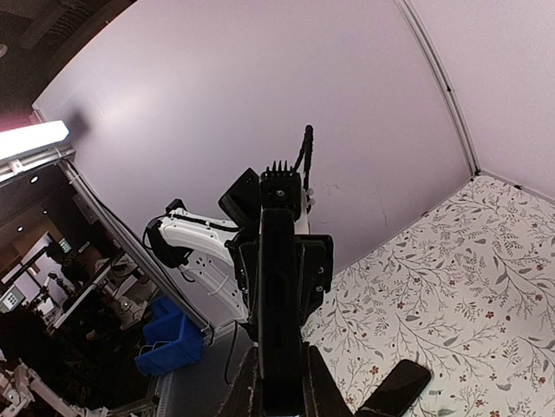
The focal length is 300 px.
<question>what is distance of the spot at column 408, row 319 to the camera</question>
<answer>55.4 centimeters</answer>
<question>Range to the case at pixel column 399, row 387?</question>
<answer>42.9 centimeters</answer>
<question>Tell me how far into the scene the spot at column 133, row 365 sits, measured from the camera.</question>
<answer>259.7 centimeters</answer>
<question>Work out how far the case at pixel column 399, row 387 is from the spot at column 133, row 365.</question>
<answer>311.2 centimeters</answer>
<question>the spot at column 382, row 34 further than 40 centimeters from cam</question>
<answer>yes</answer>
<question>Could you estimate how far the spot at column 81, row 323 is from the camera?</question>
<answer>298.2 centimeters</answer>
